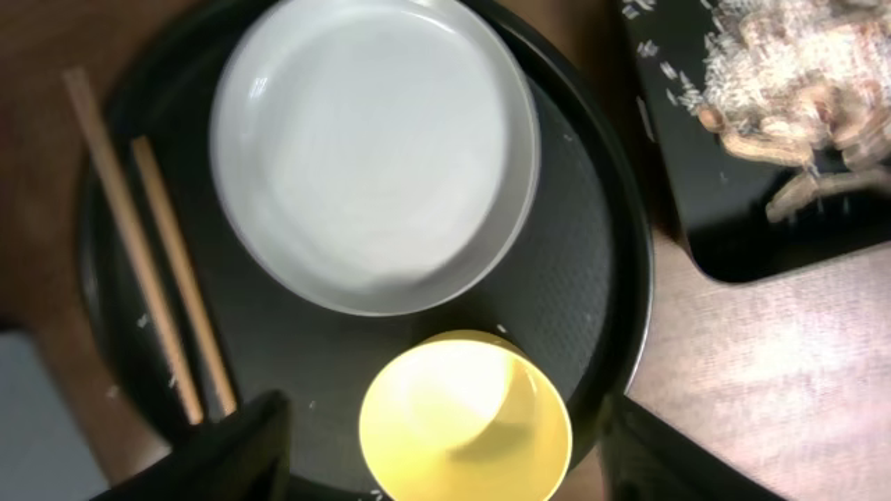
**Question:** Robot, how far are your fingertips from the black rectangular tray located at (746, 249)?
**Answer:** 0.239 meters

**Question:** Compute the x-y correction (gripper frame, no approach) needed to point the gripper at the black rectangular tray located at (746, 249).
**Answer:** right by 0.173 meters, then down by 0.035 meters

